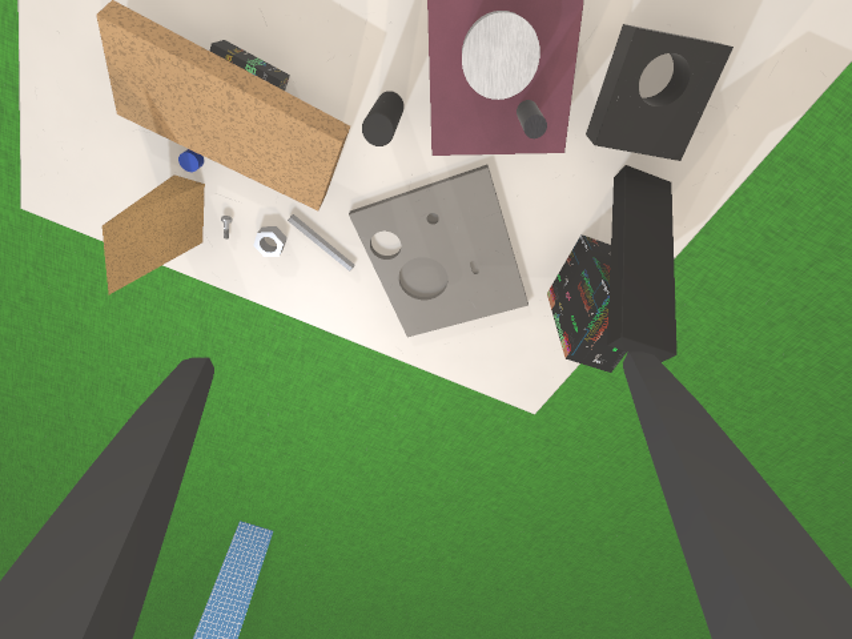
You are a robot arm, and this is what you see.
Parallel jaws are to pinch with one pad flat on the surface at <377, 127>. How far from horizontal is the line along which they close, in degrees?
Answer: approximately 90°
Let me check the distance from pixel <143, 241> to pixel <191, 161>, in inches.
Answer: approximately 3 in
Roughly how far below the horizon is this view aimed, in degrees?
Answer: approximately 55°
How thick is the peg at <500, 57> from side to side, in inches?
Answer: approximately 2 in
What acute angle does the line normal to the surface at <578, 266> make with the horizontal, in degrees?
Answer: approximately 0°
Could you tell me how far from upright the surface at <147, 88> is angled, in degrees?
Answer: approximately 63°
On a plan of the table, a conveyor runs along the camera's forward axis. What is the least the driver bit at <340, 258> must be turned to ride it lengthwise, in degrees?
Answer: approximately 50°
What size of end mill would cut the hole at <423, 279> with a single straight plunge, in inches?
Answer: approximately 2 in
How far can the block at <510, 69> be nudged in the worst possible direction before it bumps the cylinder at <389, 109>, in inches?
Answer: approximately 1 in
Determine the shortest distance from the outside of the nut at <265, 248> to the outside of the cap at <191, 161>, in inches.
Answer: approximately 3 in
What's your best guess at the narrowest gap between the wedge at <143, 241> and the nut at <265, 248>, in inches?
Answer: approximately 2 in
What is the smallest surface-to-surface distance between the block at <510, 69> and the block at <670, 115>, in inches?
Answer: approximately 1 in
